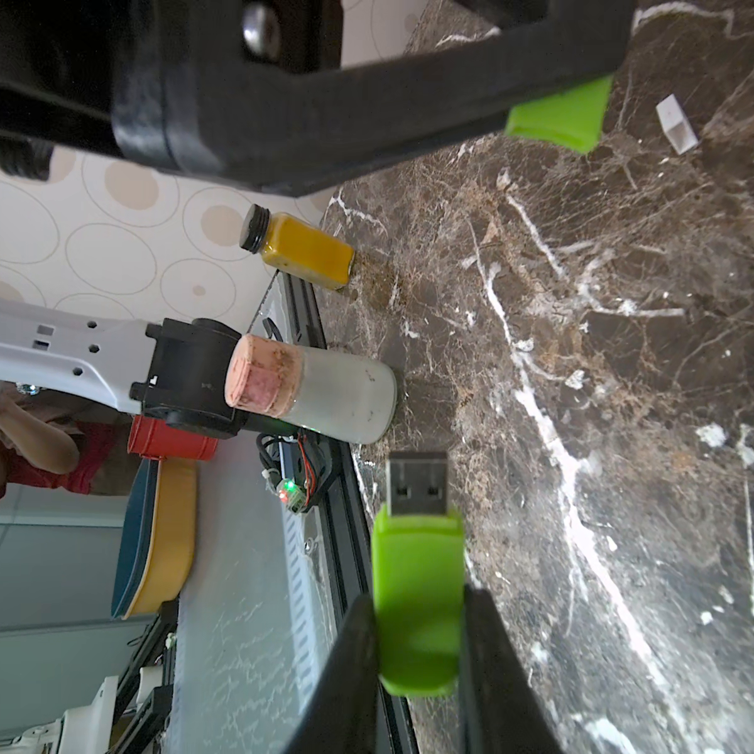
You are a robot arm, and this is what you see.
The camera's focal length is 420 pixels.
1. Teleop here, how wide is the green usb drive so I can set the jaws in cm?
~1.8 centimetres
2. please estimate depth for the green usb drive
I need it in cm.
~8.4 centimetres
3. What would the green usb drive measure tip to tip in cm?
~4.9 centimetres
